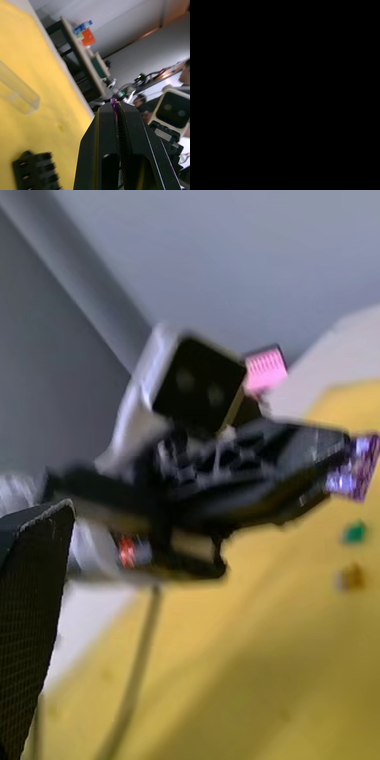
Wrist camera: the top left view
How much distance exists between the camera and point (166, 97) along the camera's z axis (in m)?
0.216

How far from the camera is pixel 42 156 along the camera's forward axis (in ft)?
0.642

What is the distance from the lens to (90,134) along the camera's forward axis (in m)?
0.068

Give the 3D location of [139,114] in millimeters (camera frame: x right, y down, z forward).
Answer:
(22, 9, 75)

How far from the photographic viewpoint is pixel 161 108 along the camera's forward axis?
0.719ft

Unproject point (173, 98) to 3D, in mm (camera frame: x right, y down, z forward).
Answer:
(109, 4, 213)

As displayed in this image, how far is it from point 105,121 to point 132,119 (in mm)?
13

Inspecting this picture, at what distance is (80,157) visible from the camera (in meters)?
0.061

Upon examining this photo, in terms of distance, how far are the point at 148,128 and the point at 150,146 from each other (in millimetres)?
10

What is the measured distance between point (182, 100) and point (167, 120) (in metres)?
0.033

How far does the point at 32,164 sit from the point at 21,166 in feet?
0.040

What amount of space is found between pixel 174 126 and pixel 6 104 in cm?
23.3

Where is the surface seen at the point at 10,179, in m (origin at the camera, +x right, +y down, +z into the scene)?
(-0.091, 0.091, 0.169)

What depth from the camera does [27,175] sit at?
0.181 m

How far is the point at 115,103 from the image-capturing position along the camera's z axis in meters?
0.097

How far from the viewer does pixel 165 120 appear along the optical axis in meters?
0.215

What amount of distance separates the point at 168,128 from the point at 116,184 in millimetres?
178

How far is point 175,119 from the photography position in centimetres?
21.0
